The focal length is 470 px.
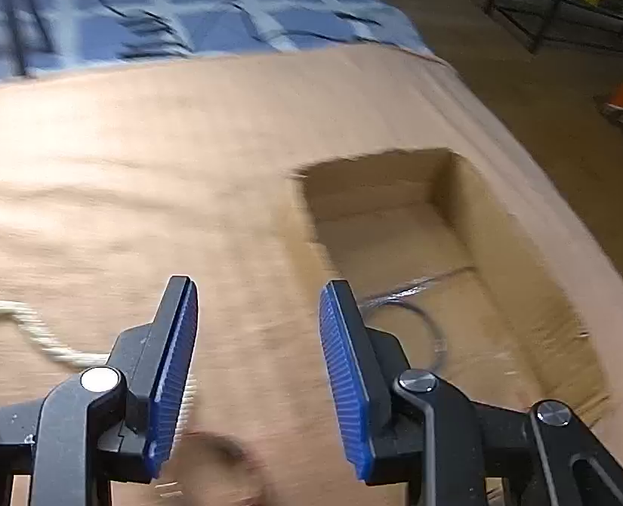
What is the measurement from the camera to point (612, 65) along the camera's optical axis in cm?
187.1

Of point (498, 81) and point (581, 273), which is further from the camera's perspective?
point (498, 81)

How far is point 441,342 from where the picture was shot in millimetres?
352

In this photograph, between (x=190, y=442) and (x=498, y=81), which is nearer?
(x=190, y=442)

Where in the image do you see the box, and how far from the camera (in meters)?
[466, 211], 0.403 meters

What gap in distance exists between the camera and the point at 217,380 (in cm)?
29.9

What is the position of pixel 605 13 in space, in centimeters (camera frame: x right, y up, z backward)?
(148.0, 106.0, -171.1)

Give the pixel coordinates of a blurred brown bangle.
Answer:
[232, 483]

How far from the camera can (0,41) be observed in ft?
1.481

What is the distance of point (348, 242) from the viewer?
386mm

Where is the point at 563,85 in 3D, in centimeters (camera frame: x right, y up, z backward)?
(99.3, 59.0, -152.4)

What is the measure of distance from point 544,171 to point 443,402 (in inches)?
49.49

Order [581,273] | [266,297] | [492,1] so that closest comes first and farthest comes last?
[266,297]
[581,273]
[492,1]

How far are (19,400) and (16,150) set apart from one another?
23.3 cm

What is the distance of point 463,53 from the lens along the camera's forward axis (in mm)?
1467

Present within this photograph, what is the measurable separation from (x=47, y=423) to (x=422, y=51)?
734mm

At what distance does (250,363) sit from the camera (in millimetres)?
311

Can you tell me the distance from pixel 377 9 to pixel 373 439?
2.633ft

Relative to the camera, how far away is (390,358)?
9.3cm
